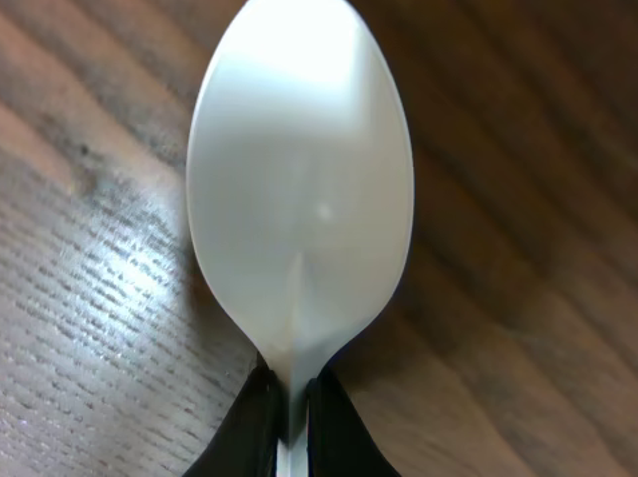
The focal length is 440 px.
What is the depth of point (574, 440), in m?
0.103
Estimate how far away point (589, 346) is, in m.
0.095
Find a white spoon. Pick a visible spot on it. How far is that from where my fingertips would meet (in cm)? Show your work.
Where the fingertips would meet: at (283, 390), depth ≈ 9.5 cm
White spoon: at (301, 155), depth ≈ 7.4 cm
Forward = object depth - fingertip depth = 7.4 - 9.5 = -2.1 cm
Right of the fingertips ≈ 0.3 cm
Down from the fingertips ≈ -4.8 cm
Total distance = sqrt(forward^2 + right^2 + down^2) = sqrt((-2.1)^2 + 0.3^2 + (-4.8)^2) = 5.2 cm
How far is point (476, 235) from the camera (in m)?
0.086
